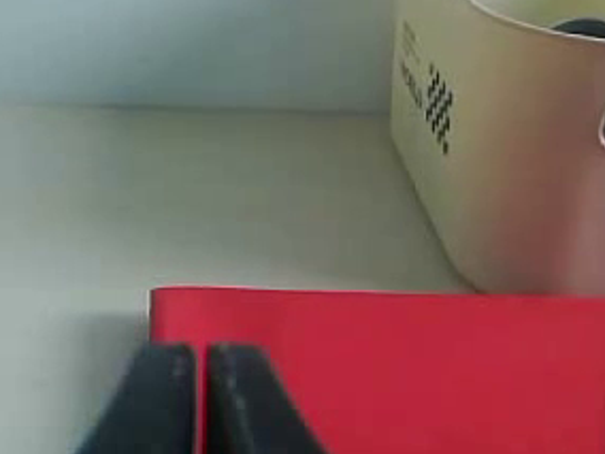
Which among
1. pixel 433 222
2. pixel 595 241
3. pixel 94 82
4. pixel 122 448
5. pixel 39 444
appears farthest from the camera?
pixel 94 82

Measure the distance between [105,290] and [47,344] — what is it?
49 mm

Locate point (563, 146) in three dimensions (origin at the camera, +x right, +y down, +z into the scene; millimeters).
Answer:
(114, -36, 476)

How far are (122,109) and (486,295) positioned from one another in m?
0.287

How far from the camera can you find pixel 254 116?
2.306ft

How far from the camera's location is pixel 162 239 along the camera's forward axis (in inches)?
21.88

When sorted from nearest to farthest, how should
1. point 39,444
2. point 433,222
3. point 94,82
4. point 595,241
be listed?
point 39,444 < point 595,241 < point 433,222 < point 94,82

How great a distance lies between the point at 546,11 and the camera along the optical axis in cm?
70.1

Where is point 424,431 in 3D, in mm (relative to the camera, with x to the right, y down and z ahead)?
(47, 79, 427)

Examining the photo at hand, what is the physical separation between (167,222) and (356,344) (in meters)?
0.152

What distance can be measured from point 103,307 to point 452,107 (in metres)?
0.200

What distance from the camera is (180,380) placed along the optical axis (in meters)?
0.107

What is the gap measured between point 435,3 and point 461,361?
0.634 ft

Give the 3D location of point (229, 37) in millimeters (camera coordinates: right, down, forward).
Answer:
(-48, -124, 678)

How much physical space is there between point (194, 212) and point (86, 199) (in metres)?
0.063

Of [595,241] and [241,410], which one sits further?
[595,241]

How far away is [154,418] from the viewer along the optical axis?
97mm

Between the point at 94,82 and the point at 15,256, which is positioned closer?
the point at 15,256

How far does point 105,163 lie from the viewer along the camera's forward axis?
0.628 meters

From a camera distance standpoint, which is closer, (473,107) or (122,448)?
(122,448)

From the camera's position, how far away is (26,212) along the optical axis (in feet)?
1.867

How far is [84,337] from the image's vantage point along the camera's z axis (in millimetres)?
476

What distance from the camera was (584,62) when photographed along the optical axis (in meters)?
0.453
